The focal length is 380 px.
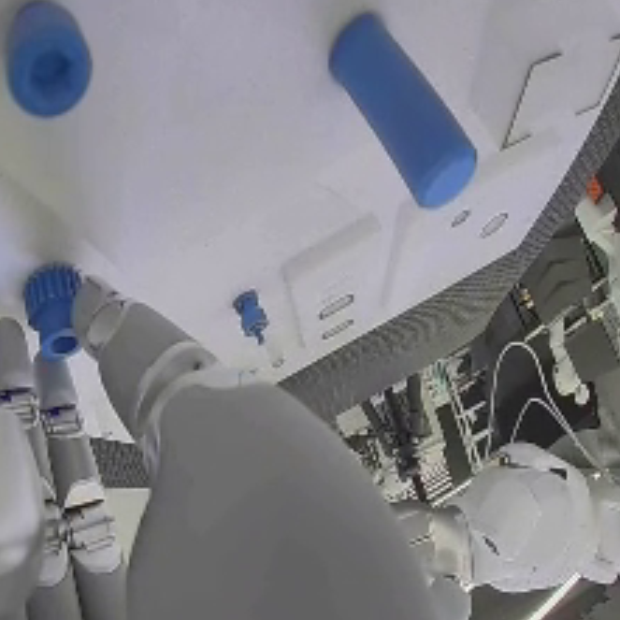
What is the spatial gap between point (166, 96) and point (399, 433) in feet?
2.753

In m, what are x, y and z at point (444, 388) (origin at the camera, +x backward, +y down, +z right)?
(-3.944, 0.572, 1.413)

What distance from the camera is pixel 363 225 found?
19.6 centimetres

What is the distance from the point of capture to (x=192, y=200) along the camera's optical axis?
0.359ft

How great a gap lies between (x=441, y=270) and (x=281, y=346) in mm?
132

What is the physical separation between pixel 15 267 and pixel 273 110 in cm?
8.8

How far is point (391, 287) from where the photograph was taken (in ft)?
0.899

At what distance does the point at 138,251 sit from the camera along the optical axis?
110 mm

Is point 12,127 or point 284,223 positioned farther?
point 284,223

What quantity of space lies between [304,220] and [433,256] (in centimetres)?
12.1

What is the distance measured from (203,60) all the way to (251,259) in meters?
0.101

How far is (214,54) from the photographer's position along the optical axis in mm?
78

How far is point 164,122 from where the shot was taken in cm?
8.4

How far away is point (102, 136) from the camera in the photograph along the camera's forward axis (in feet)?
0.254

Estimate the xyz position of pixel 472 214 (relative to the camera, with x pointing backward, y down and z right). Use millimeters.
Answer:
(-236, -49, 101)

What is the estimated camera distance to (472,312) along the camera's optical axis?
53.3 cm

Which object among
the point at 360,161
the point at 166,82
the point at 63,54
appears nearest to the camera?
the point at 63,54

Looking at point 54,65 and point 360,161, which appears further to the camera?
point 360,161

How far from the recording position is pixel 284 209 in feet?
0.529

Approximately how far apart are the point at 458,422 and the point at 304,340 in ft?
13.662

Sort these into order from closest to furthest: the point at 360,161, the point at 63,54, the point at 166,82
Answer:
the point at 63,54 < the point at 166,82 < the point at 360,161

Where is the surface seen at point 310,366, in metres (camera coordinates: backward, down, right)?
(-0.364, 0.042, 0.000)

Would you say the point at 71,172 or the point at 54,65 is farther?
the point at 71,172
